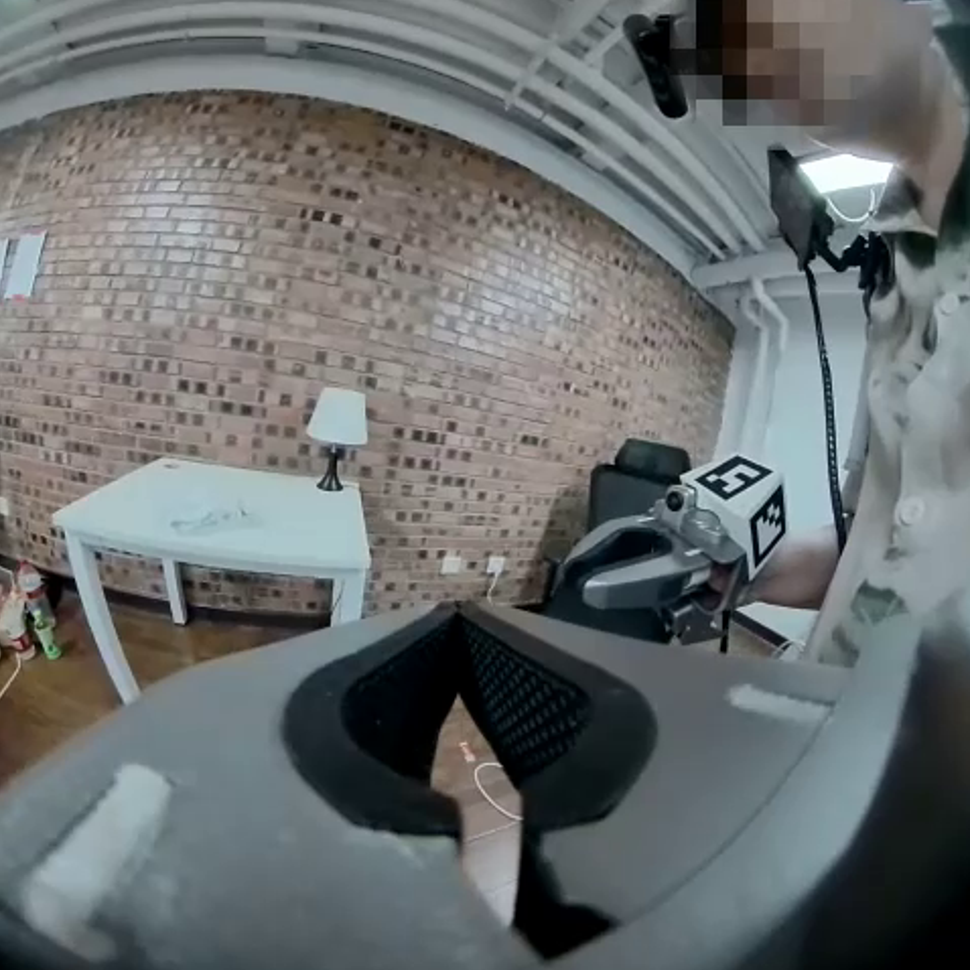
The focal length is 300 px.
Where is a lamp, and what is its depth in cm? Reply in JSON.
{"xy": [335, 423], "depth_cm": 96.7}
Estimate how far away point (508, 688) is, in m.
0.080
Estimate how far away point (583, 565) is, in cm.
23.0
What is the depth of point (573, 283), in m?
1.326
